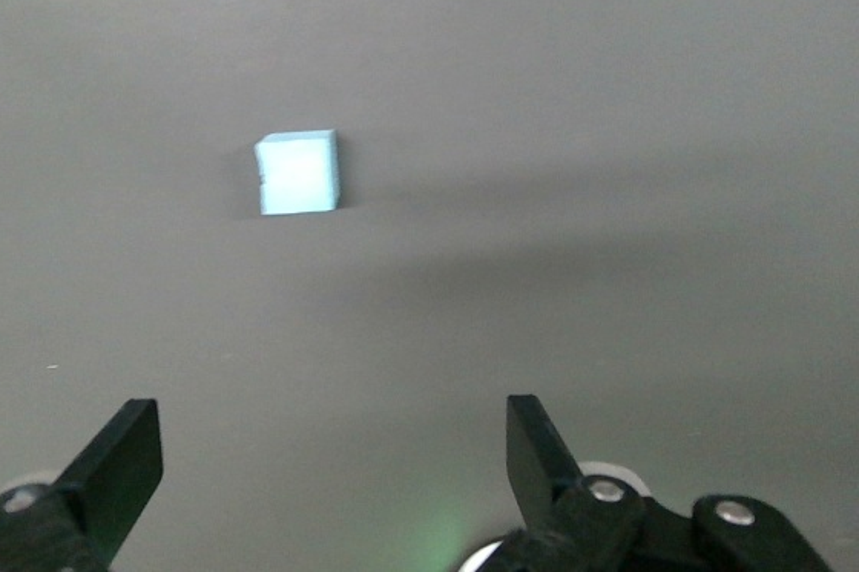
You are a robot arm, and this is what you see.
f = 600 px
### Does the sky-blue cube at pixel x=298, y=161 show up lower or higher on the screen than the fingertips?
higher

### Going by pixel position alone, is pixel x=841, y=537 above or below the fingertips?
below

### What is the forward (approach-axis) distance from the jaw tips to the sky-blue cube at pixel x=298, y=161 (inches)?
13.4 inches

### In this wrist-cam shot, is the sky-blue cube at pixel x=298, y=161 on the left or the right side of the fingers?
left

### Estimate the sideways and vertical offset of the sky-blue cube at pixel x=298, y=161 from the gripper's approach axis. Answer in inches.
left by 2.1 inches and up by 2.9 inches

